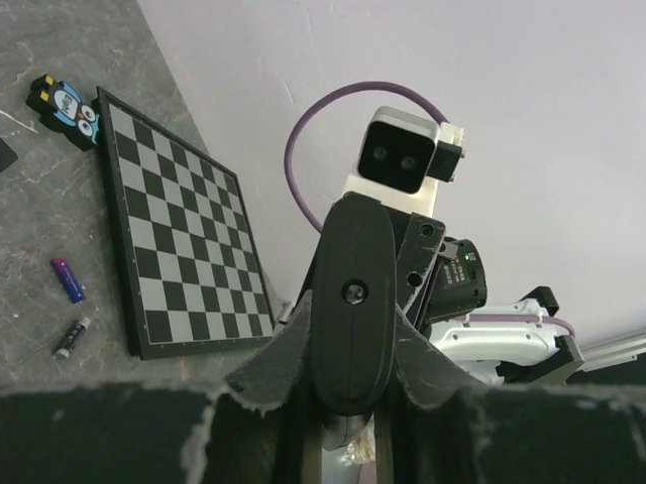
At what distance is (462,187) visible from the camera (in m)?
0.76

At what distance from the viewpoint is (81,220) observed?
45.2 centimetres

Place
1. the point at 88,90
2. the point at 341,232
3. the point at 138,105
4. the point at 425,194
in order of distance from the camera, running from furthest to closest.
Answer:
the point at 138,105, the point at 88,90, the point at 425,194, the point at 341,232

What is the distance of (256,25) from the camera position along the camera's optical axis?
0.74 meters

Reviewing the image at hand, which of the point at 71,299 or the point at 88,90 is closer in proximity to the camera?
the point at 71,299

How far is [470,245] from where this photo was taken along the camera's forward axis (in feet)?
1.09

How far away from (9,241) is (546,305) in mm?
517

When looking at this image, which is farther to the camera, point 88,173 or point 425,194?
point 88,173

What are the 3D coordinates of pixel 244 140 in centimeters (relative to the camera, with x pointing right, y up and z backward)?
(-13.9, 18.2, -79.7)

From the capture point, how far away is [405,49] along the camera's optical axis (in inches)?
28.15

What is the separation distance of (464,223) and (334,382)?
749mm

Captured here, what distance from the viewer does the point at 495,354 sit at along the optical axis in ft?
1.45

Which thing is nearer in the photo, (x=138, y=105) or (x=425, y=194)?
(x=425, y=194)

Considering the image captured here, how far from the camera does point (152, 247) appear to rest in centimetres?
50.8

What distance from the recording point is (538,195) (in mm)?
740

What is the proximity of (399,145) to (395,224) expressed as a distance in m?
0.05

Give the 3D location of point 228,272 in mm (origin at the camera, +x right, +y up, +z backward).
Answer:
(-136, -45, -649)

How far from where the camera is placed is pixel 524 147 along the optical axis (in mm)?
722

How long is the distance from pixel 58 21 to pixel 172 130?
194mm

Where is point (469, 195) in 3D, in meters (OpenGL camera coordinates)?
(0.263, 0.084, -0.760)

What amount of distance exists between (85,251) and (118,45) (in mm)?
341

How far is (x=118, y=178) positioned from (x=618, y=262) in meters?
0.81

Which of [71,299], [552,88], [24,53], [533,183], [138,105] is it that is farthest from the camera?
[533,183]
